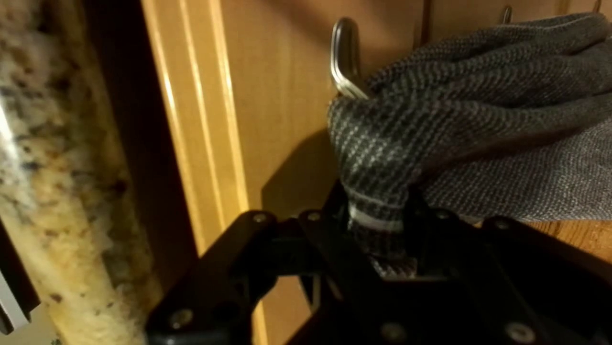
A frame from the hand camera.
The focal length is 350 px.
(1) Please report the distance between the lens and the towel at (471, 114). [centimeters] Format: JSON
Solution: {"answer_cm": 13.8}
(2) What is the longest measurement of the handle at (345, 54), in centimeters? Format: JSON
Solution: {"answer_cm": 3.2}
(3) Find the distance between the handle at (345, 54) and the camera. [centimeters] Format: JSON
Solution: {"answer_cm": 14.6}
